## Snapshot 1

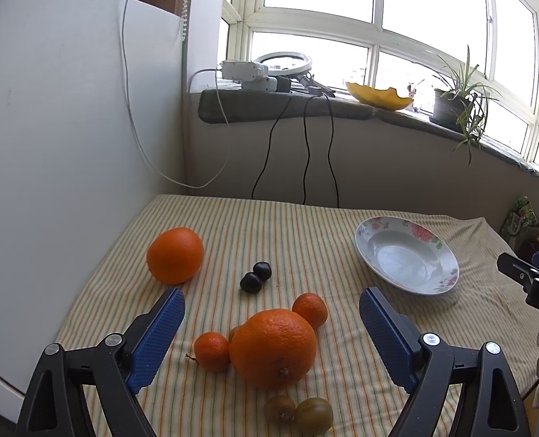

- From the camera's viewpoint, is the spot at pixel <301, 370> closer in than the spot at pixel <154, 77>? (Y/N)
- Y
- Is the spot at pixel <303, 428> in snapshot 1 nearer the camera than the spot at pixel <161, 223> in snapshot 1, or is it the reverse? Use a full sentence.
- Between the spot at pixel <303, 428> in snapshot 1 and the spot at pixel <161, 223> in snapshot 1, the one that comes first in depth is the spot at pixel <303, 428> in snapshot 1.
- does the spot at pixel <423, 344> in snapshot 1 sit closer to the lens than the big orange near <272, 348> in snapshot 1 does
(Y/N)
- Y
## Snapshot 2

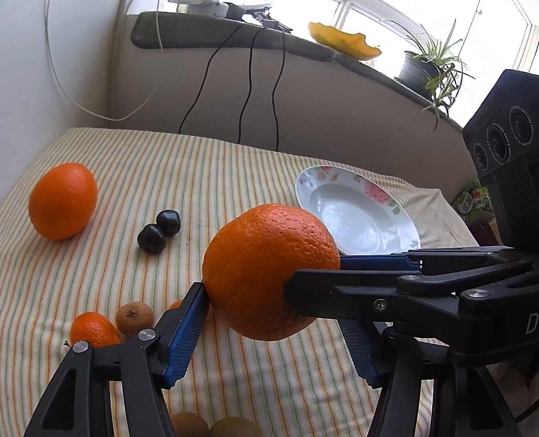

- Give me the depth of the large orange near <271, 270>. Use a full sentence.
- From the viewpoint of this photo, the large orange near <271, 270> is 96 millimeters away.
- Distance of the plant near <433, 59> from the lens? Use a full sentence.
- The plant near <433, 59> appears at a camera distance of 434 millimeters.
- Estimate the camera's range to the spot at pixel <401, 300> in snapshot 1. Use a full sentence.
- The spot at pixel <401, 300> in snapshot 1 has a depth from the camera of 275 millimeters.
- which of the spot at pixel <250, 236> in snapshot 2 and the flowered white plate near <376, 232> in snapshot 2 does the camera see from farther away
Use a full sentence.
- Out of the spot at pixel <250, 236> in snapshot 2 and the flowered white plate near <376, 232> in snapshot 2, the one further from the camera is the flowered white plate near <376, 232> in snapshot 2.
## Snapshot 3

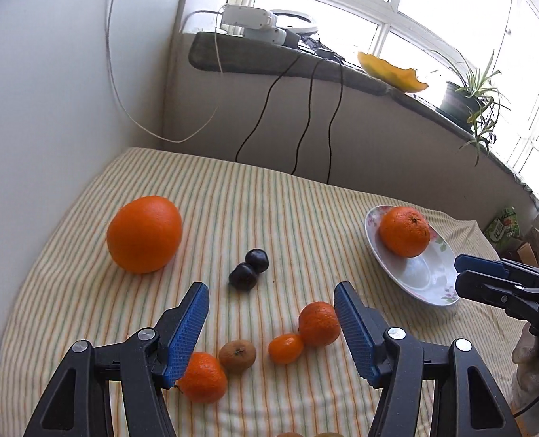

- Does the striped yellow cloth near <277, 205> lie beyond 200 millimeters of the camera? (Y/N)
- Y
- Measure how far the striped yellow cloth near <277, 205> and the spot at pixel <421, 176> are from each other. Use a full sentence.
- Going straight from the striped yellow cloth near <277, 205> to the spot at pixel <421, 176> covers 498 millimeters.
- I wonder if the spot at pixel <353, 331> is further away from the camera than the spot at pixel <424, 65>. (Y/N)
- N
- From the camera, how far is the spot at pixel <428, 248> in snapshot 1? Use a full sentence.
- The depth at the spot at pixel <428, 248> in snapshot 1 is 345 millimeters.
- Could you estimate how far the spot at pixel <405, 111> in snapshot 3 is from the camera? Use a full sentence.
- From the lens, the spot at pixel <405, 111> in snapshot 3 is about 464 millimeters away.
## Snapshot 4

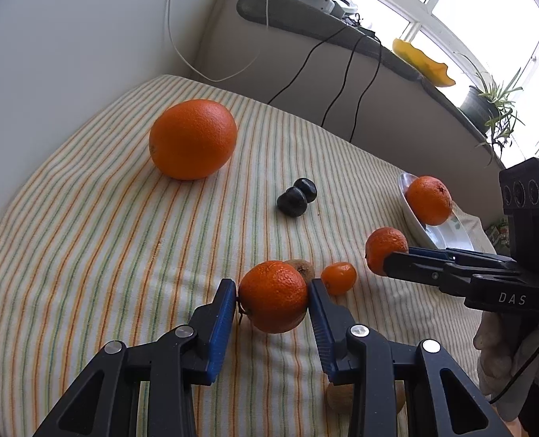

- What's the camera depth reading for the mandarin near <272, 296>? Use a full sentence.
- The distance from the camera to the mandarin near <272, 296> is 112 millimeters.
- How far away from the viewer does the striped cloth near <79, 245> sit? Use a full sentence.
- The striped cloth near <79, 245> is at a depth of 118 millimeters.
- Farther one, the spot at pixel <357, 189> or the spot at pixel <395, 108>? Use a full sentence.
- Measured from the camera, the farther of the spot at pixel <357, 189> and the spot at pixel <395, 108> is the spot at pixel <395, 108>.
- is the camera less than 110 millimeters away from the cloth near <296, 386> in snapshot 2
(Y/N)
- N
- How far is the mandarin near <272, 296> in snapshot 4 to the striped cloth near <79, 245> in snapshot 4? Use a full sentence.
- Between the mandarin near <272, 296> in snapshot 4 and the striped cloth near <79, 245> in snapshot 4, the distance is 124 millimeters.
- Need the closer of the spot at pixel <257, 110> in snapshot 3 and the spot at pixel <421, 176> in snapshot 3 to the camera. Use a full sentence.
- Between the spot at pixel <421, 176> in snapshot 3 and the spot at pixel <257, 110> in snapshot 3, the nearer to the camera turns out to be the spot at pixel <257, 110> in snapshot 3.
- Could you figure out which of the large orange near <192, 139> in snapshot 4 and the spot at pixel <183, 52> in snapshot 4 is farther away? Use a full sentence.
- Of the large orange near <192, 139> in snapshot 4 and the spot at pixel <183, 52> in snapshot 4, the camera is farther from the spot at pixel <183, 52> in snapshot 4.
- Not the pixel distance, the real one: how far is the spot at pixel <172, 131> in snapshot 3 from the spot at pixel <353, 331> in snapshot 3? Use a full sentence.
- Between the spot at pixel <172, 131> in snapshot 3 and the spot at pixel <353, 331> in snapshot 3, the distance is 552 millimeters.
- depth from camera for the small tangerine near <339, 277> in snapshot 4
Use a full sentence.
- Relative to the camera, the small tangerine near <339, 277> in snapshot 4 sits at a depth of 164 millimeters.
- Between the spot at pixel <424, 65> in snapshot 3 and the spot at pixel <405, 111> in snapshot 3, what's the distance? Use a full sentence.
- A straight line from the spot at pixel <424, 65> in snapshot 3 to the spot at pixel <405, 111> in snapshot 3 would be 978 millimeters long.
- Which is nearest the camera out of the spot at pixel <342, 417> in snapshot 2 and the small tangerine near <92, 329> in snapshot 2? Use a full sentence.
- Looking at the spot at pixel <342, 417> in snapshot 2 and the small tangerine near <92, 329> in snapshot 2, the camera sits closer to the small tangerine near <92, 329> in snapshot 2.
